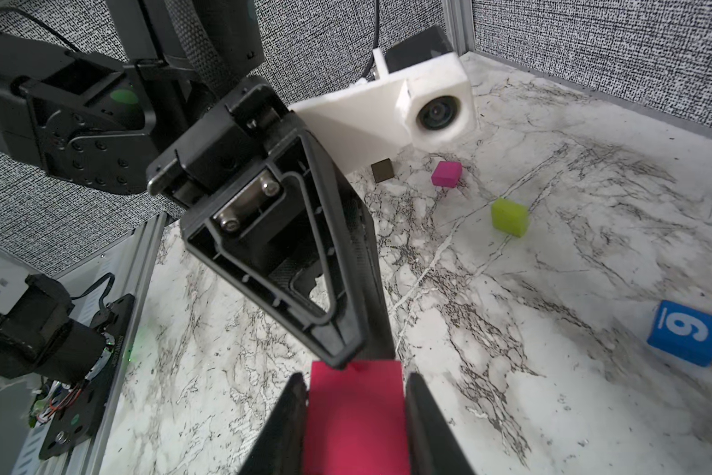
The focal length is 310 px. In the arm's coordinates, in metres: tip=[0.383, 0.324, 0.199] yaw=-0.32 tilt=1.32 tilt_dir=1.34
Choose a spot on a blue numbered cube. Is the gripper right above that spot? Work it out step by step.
Blue numbered cube: at (686, 330)
Where the gripper would land: (355, 391)
Offset right in the picture ≈ 0.180 m
Offset up in the picture ≈ 0.067 m
Picture right, in the arm's axes = (cos(yaw), sin(yaw)) = (cos(-0.32), sin(-0.32)) = (0.949, -0.315)
Picture up, in the arm's axes = (-sin(yaw), cos(yaw)) = (0.315, 0.949)
Move = offset right * picture right + offset up * picture up = 0.180 * (0.949, -0.315) + 0.067 * (0.315, 0.949) = (0.192, 0.007) m
Goal = tip + move = (0.383, 0.324) + (0.192, 0.007) = (0.575, 0.331) m
Length of the move = sqrt(0.192^2 + 0.007^2) = 0.192 m
Lined up (within 0.02 m)? 0.192 >= 0.02, so no
